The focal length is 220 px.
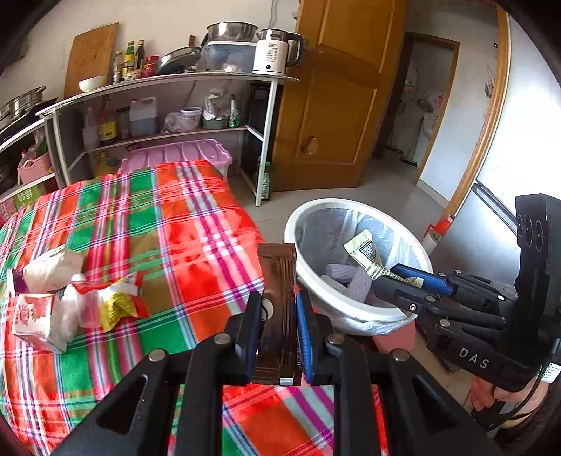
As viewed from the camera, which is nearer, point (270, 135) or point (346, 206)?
point (346, 206)

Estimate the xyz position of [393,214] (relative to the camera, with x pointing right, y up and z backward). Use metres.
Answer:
(0.877, 0.198, -1.451)

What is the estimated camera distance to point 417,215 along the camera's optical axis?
1.543 metres

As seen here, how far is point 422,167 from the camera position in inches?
78.23

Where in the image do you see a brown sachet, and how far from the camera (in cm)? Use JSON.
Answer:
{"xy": [279, 281], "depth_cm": 12.5}

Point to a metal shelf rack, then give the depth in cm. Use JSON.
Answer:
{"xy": [175, 76], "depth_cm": 58.9}

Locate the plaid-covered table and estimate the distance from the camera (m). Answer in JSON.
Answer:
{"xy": [196, 210], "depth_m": 0.296}

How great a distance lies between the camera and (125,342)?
14.5 centimetres

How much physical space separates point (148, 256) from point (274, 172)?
1.134 metres

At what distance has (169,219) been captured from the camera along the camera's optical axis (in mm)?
270

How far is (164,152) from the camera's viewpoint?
0.901 m

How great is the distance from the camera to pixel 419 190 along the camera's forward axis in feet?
6.630

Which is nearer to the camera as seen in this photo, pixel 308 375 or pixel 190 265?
pixel 308 375

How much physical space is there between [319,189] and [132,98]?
1.355 metres

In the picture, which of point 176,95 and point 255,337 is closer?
point 255,337

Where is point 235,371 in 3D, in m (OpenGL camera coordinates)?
(-0.015, -0.046, -0.066)

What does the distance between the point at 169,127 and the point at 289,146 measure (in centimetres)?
68.9

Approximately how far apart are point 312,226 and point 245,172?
111.9 centimetres

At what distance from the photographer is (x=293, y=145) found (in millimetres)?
1178

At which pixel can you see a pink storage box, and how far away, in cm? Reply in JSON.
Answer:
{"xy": [182, 154], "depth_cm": 89.8}

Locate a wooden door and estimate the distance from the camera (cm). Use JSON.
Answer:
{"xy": [337, 98], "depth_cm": 104.2}

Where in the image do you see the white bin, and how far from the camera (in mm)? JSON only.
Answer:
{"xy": [351, 207], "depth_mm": 384}

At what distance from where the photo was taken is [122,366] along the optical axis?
0.127m
